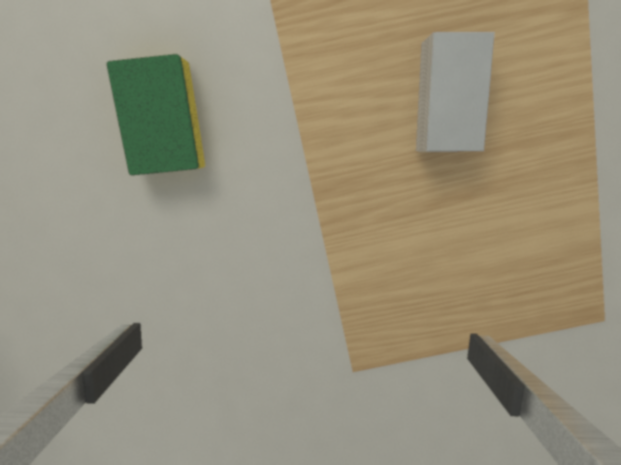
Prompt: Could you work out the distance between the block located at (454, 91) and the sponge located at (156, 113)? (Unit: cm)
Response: 23.4 centimetres

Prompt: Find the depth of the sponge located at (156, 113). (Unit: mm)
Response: 300 millimetres

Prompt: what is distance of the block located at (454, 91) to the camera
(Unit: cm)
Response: 29.1 centimetres

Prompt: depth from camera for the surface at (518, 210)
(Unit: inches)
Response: 13.6 inches

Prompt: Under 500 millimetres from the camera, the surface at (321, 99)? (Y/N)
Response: Y

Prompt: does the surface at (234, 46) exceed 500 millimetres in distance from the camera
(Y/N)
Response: N

